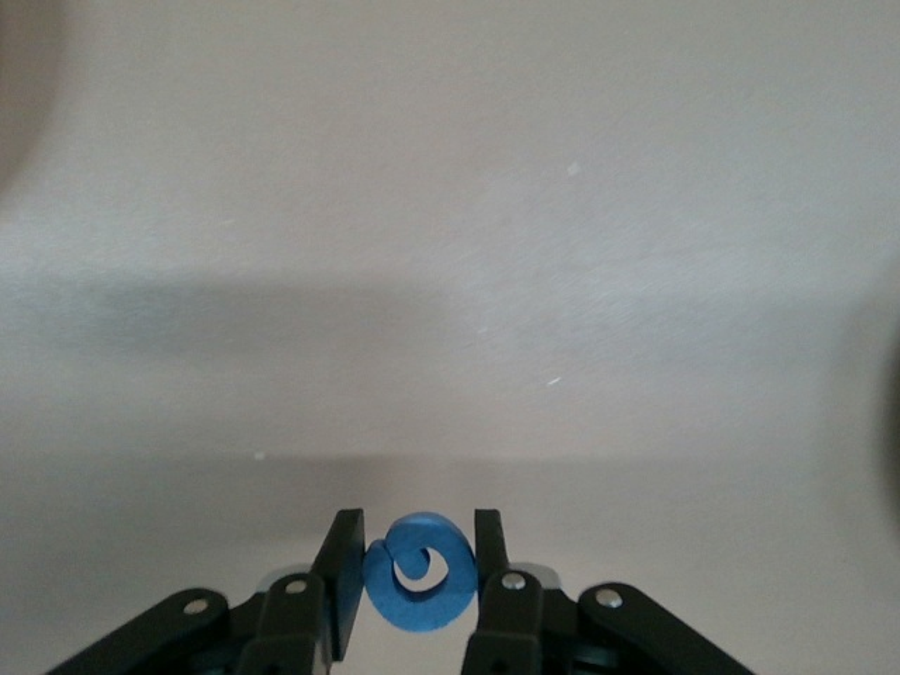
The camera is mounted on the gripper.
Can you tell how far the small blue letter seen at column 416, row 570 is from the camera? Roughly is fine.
The camera is 151 millimetres from the small blue letter seen at column 416, row 570.

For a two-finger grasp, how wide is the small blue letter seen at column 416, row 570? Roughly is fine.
Around 31 millimetres, I'd say.

